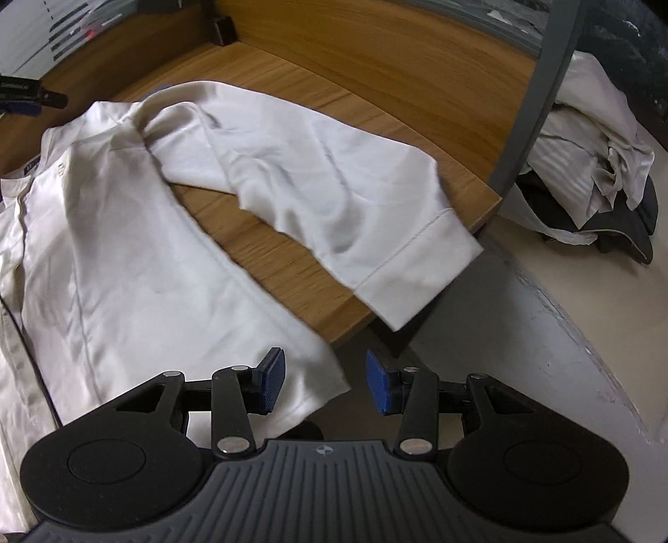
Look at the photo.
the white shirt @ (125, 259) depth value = 0.224 meters
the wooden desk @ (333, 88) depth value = 0.299 meters
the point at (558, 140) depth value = 0.262 meters
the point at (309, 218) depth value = 0.200 meters
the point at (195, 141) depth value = 0.274 meters
